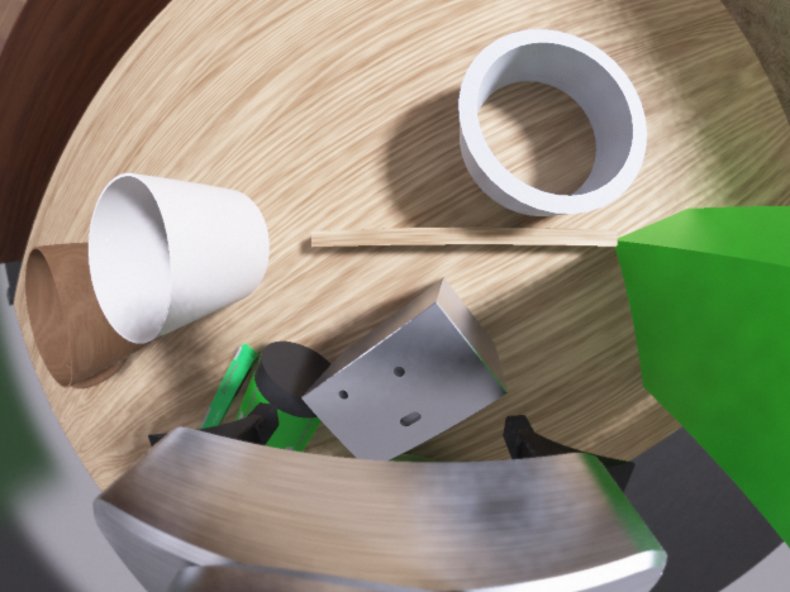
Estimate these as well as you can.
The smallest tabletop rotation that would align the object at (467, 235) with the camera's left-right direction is 2°.
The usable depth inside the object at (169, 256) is 3.4 inches.
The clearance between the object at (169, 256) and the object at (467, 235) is 1.5 inches.
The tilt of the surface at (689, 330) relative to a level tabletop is 90°.
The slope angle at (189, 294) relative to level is 88°.
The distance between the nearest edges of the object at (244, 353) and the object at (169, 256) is 1.2 inches.
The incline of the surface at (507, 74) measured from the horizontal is 90°.
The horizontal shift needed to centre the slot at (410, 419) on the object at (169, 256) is 6.4 inches.
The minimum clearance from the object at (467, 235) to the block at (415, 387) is 0.8 inches.
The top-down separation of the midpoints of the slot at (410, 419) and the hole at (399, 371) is 1.0 inches.
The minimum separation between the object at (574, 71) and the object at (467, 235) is 0.3 inches.
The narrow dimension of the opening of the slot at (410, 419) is 0.2 inches.
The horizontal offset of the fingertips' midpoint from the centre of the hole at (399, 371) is 0.6 inches.
